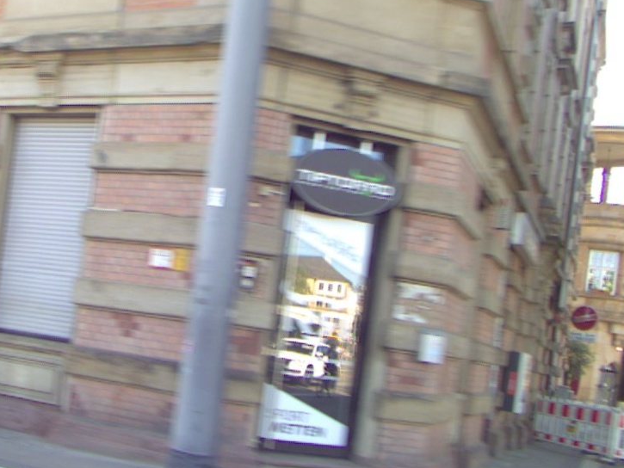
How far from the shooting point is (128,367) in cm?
800

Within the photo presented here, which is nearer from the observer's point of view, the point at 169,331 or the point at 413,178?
the point at 169,331

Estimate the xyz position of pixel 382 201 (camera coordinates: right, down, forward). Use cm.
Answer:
(65, -29, 875)

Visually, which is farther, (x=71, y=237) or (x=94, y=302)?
(x=71, y=237)

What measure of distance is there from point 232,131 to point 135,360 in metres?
2.40

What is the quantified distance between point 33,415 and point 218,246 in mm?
3083

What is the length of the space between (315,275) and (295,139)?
11.1 m

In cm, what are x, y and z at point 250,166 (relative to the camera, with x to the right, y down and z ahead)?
(-53, -54, 719)

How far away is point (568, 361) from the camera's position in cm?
3218

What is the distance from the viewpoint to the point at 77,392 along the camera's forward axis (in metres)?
8.21

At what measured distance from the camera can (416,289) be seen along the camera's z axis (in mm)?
8891

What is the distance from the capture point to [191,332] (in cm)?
697

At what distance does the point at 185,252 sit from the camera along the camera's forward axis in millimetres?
8076

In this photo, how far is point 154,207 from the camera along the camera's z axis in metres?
8.25

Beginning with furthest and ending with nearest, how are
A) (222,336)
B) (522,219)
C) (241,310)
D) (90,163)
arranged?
(522,219), (90,163), (241,310), (222,336)

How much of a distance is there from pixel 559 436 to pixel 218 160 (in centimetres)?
1518

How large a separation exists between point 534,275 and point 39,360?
1263 cm

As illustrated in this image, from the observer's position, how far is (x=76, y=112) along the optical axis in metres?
8.80

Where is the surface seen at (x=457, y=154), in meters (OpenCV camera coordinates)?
(1.40, -0.75, 9.20)

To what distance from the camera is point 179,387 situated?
7825 millimetres

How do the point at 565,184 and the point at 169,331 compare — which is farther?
the point at 565,184

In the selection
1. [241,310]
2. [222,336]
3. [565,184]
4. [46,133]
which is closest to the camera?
[222,336]

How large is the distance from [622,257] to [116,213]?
35228 mm
